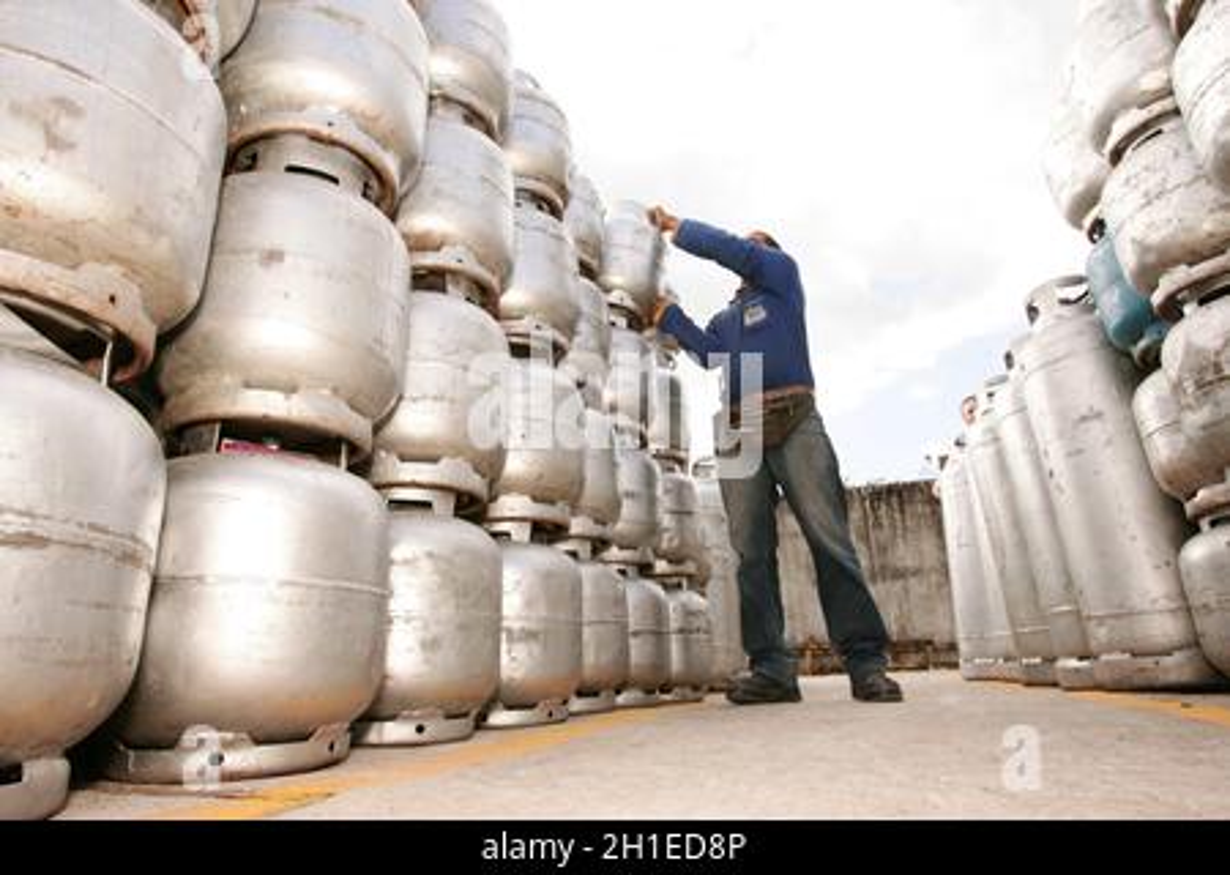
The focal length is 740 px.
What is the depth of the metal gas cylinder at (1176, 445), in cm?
209.2
